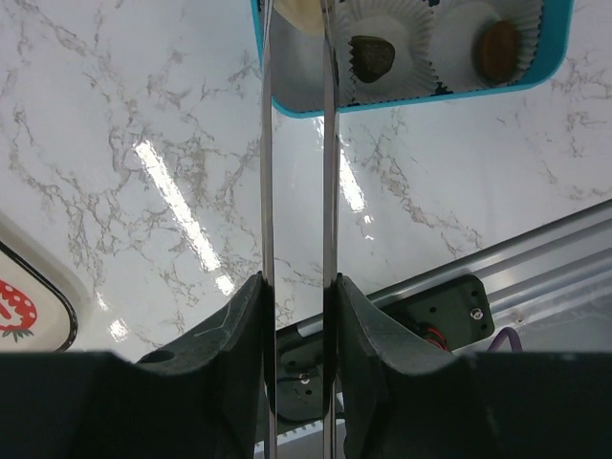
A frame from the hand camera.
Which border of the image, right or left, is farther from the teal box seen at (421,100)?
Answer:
Left.
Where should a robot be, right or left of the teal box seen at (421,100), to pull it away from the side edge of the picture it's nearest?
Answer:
Left.
